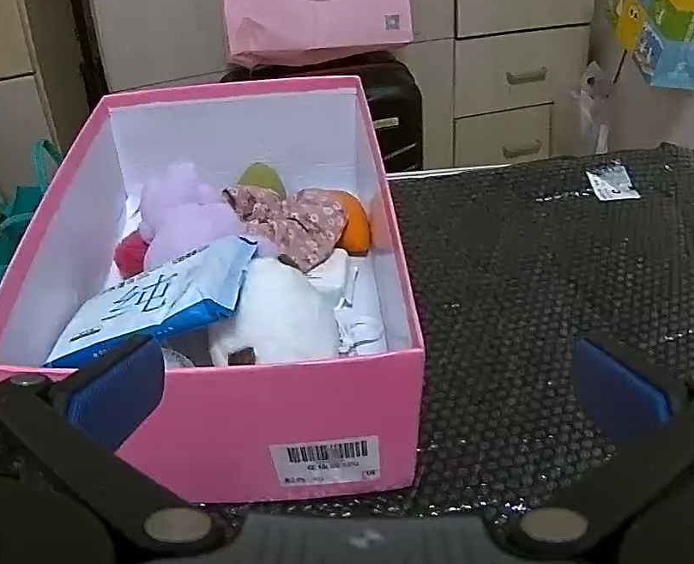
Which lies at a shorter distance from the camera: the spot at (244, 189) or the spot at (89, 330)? The nearer one is the spot at (89, 330).
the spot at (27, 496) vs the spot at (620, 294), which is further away I'd go with the spot at (620, 294).
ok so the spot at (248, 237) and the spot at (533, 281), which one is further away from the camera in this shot I'd go with the spot at (533, 281).
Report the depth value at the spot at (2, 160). Roughly 126.9cm from the viewpoint.
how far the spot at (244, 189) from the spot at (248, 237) I get 7.1cm.
